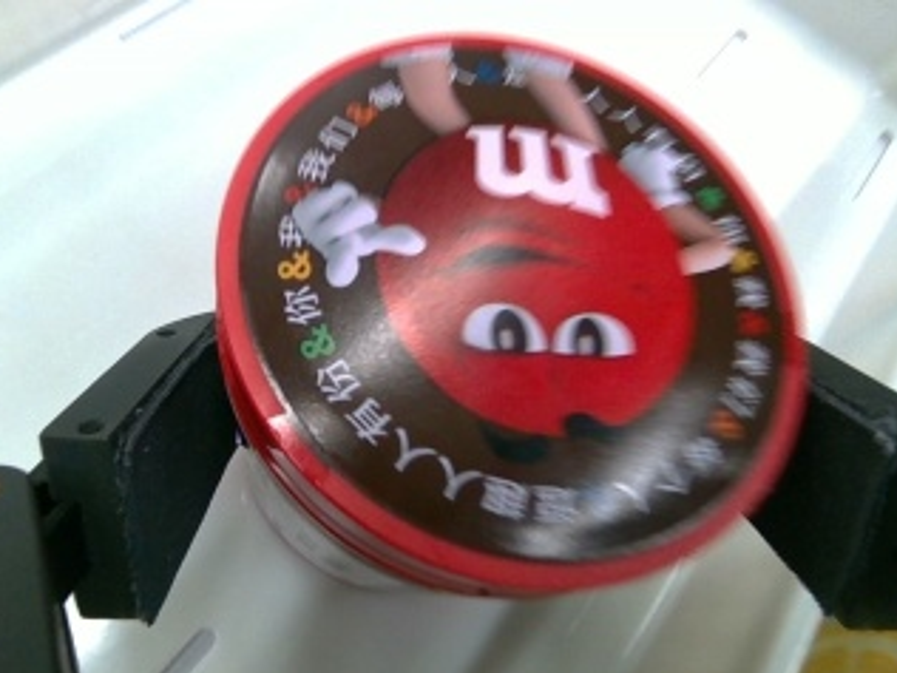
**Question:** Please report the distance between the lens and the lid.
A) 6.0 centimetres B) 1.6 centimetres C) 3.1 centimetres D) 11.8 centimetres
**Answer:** A

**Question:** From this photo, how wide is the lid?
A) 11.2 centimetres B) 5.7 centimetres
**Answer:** B

